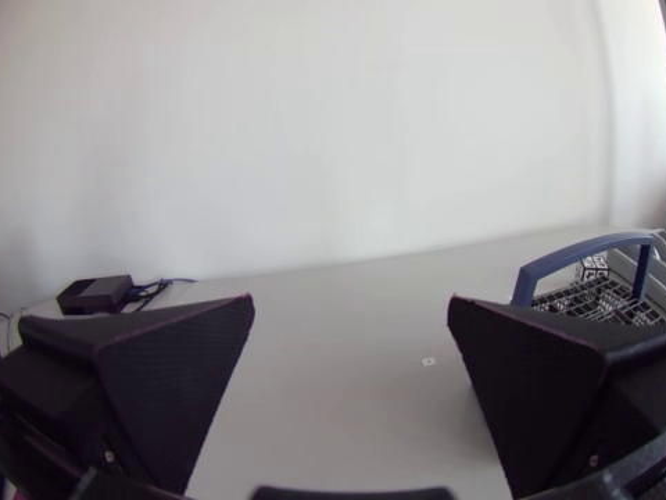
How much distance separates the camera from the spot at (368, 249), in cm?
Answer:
78.4cm
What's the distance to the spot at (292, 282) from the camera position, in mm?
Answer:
726mm
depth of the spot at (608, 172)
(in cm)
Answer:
72.3cm
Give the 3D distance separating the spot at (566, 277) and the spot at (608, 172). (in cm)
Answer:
54.4cm
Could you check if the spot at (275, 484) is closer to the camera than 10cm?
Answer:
No
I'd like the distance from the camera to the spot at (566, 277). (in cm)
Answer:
54.2cm
